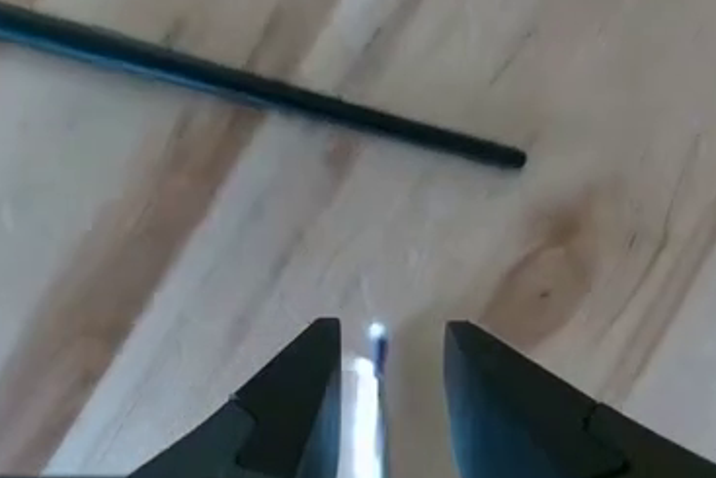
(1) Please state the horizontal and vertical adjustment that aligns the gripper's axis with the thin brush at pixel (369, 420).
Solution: It's 0.6 cm left and 2.0 cm down in the gripper's frame.
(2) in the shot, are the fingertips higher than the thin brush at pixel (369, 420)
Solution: Yes.
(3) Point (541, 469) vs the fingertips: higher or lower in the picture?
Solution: In the picture, point (541, 469) appears lower than the fingertips.
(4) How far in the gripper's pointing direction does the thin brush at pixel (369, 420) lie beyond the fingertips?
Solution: Close to 1.0 cm.
